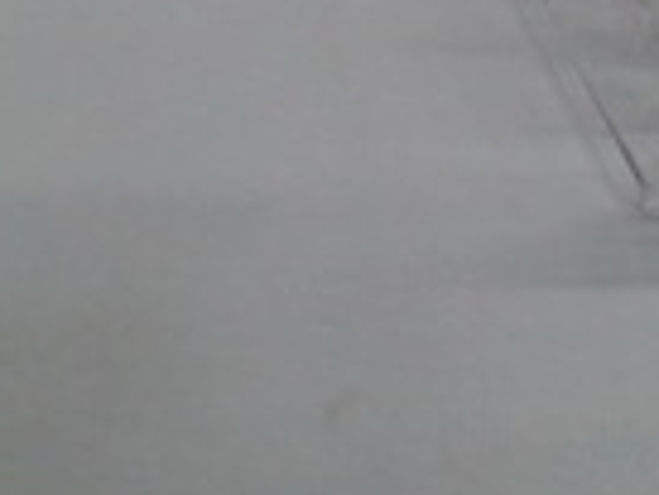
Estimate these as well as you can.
[request] How do pixel (238, 122) and pixel (526, 458) compare, which is closer to the camera?
[reply] pixel (526, 458)
[request] How much farther into the scene does pixel (358, 79) lie than pixel (329, 271)? I need it in meters. Just the number.
[reply] 0.034
[request] What depth would a depth sensor at the camera report for pixel (21, 16)? I need it in meters. Just the number.
[reply] 0.214
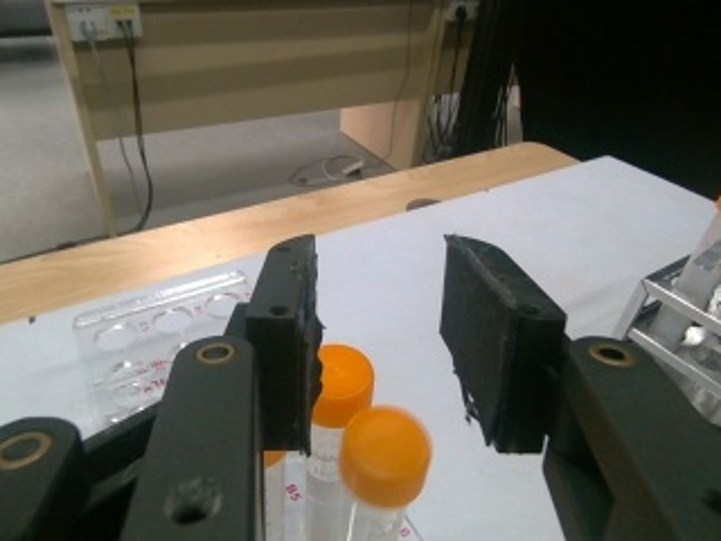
[request] How do pixel (100, 50) and pixel (510, 204) compare, which is closer to the camera?
[reply] pixel (510, 204)
[request] How much farther into the scene does pixel (465, 50) lie than pixel (406, 192)? I need it in meters. Just the number.
[reply] 1.253
[request] What depth would a depth sensor at the camera report for pixel (402, 244)? I need it in meters. Just the number.
[reply] 0.402
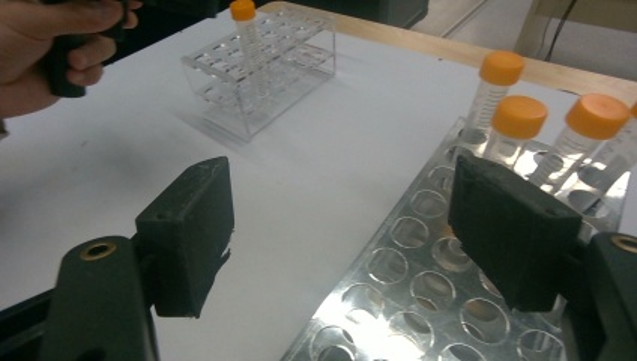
[request] How do pixel (463, 337) and pixel (156, 100) compare, which is closer to the camera?
[reply] pixel (463, 337)
[request] What depth would a depth sensor at the camera report for pixel (295, 148)? I need it in meters. Just the number.
[reply] 0.332
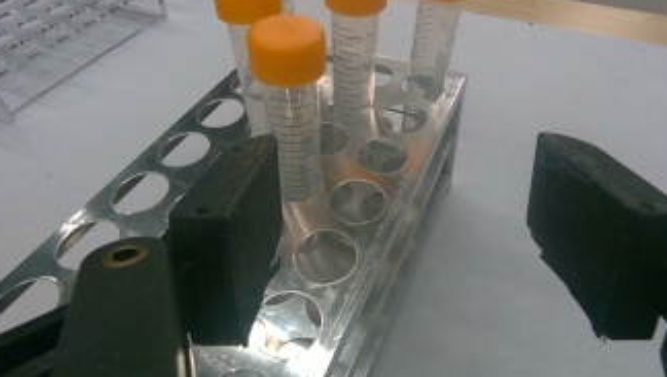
[request] How do pixel (83, 192) and pixel (655, 227) compare, which is closer to the camera?
[reply] pixel (655, 227)
[request] What depth would a depth sensor at the camera report for pixel (385, 38)? I need it in meters. Just the number.
[reply] 0.358
